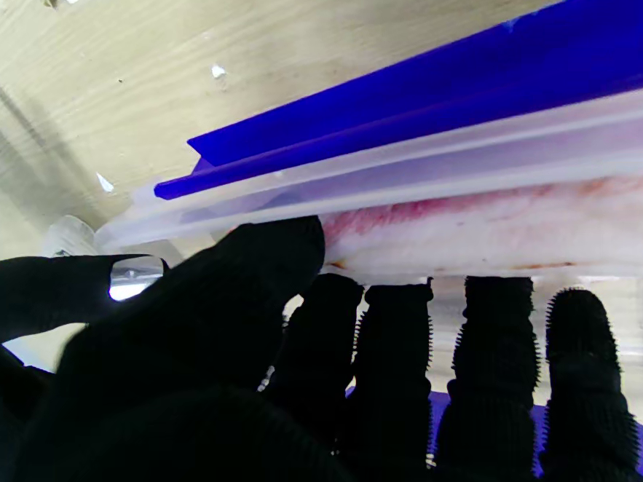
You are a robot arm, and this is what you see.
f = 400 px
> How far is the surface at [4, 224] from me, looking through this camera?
34.2 cm, roughly.
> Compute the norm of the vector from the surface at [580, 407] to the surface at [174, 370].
That's roughly 10.0 cm.
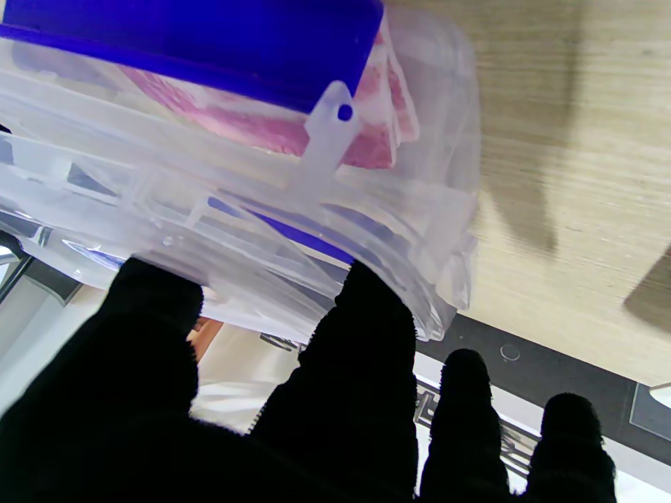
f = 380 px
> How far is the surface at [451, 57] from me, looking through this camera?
9.9 cm, roughly.
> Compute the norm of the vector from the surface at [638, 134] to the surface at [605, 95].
That's roughly 1.7 cm.
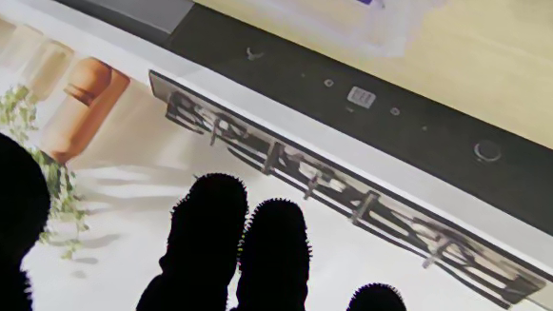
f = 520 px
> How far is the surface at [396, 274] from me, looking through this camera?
51.9 cm, roughly.
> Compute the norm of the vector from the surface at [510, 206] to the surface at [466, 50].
That's roughly 20.1 cm.
